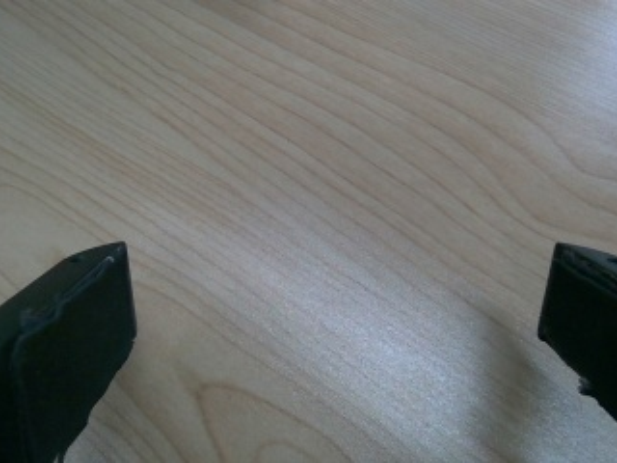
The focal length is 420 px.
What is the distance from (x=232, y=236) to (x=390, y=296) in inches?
1.89

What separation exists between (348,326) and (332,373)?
0.041 feet

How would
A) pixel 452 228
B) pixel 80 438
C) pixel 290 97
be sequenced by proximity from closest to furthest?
pixel 80 438 < pixel 452 228 < pixel 290 97

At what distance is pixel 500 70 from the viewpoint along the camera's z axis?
154 mm

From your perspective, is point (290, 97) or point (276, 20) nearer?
point (290, 97)

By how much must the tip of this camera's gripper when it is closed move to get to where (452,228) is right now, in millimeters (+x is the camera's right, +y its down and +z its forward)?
(36, -7, 10)

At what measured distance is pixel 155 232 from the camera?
0.12 m

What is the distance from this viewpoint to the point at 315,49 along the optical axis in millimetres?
162

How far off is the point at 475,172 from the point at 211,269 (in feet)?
0.28

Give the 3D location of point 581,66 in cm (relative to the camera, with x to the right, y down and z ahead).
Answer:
(10.0, -6.0, 15.4)

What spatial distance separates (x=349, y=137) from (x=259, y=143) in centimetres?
3.0

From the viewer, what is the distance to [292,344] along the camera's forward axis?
0.352 ft

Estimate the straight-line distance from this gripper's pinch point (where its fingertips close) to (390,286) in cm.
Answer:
1.8

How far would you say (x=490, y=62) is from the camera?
0.16 meters

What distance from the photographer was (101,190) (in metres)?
0.13

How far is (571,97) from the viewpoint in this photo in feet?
0.48

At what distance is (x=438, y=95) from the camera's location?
14.8 centimetres

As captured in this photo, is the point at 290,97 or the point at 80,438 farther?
the point at 290,97

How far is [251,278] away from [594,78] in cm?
14.1

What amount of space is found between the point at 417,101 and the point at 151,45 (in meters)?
0.11

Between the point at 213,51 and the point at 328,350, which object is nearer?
the point at 328,350

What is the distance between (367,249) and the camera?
12.0cm

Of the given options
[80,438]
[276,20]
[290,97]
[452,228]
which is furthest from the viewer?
[276,20]

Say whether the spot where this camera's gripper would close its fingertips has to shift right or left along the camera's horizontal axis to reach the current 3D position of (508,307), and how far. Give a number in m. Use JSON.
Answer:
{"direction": "right", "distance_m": 0.046}

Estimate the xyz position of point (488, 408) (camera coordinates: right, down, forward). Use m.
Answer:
(0.042, 0.042, 0.100)

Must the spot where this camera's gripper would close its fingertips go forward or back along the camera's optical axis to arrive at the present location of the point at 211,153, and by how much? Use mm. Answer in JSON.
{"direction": "forward", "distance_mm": 25}

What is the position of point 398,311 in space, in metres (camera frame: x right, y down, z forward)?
(0.024, 0.021, 0.111)
